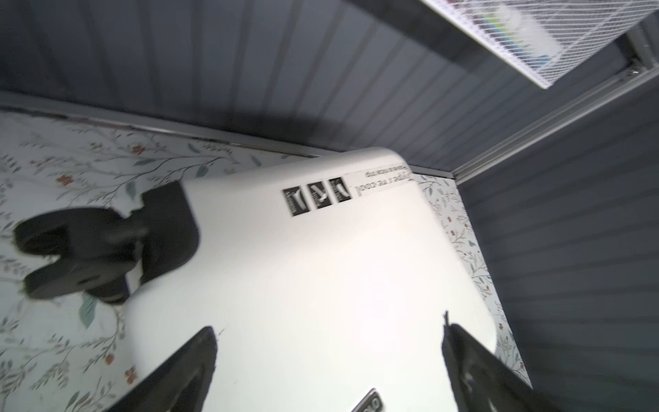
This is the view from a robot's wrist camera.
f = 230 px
How far apart are the surface at (396, 318) and the white shell at (321, 267) in real space, point to point in mm?
Answer:
90
How far apart are the surface at (452, 332) and the surface at (201, 359) in real space, point to point in mm?
Answer:
94
How far apart are the surface at (56, 247) and the surface at (278, 202) in real space, point to point in mm?
Answer:
153
How far apart are the surface at (460, 140) and the surface at (541, 336) in real space, point to point in mm?
Answer:
549
